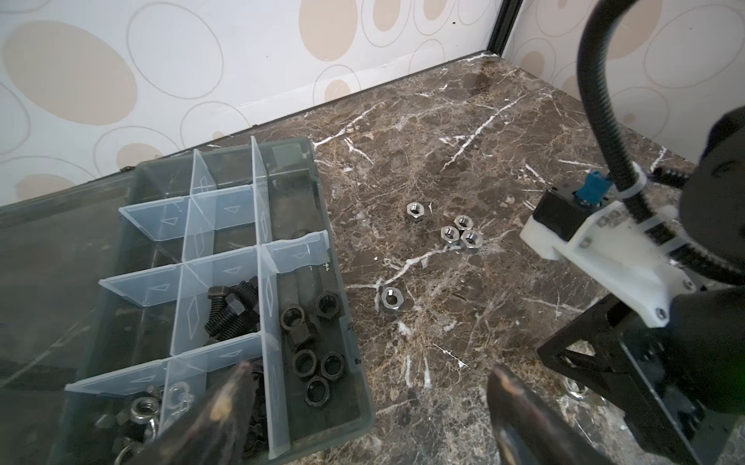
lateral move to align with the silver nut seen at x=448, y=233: 0.10 metres right.
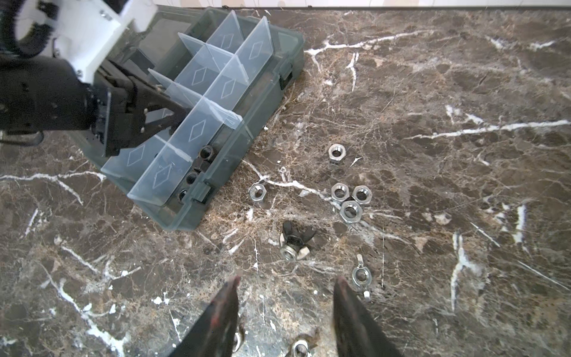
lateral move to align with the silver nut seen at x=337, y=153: 0.07 metres right.
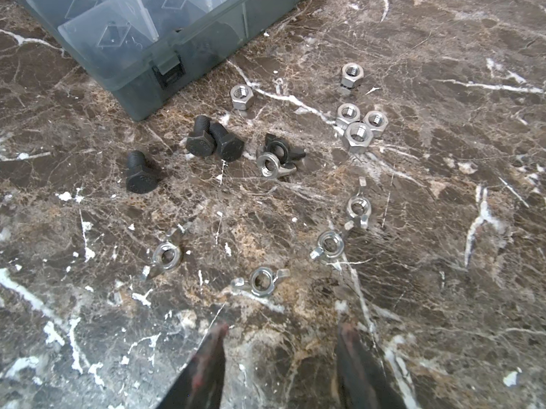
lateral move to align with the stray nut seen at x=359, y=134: 0.07 metres right.
